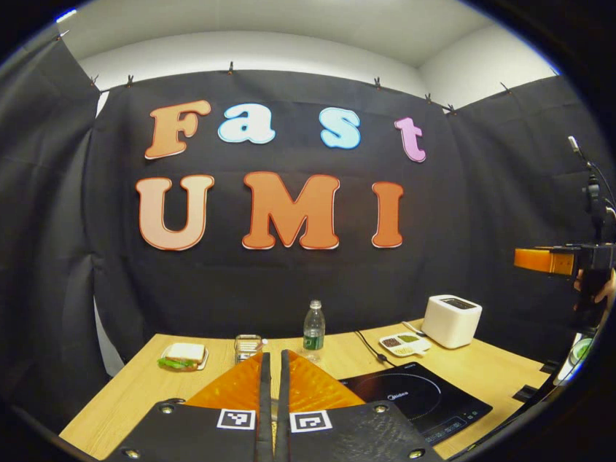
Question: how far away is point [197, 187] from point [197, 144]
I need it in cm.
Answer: 20.4 cm.

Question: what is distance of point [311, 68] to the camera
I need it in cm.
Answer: 90.2 cm.

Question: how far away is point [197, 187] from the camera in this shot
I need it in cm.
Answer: 78.4 cm.

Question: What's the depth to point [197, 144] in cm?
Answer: 78.0 cm.

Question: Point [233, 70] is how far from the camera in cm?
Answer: 78.7 cm.

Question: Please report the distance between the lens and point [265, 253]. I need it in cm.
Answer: 82.4 cm.

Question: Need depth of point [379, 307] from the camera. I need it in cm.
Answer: 85.5 cm.

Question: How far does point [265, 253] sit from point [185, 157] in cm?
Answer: 52.9 cm.

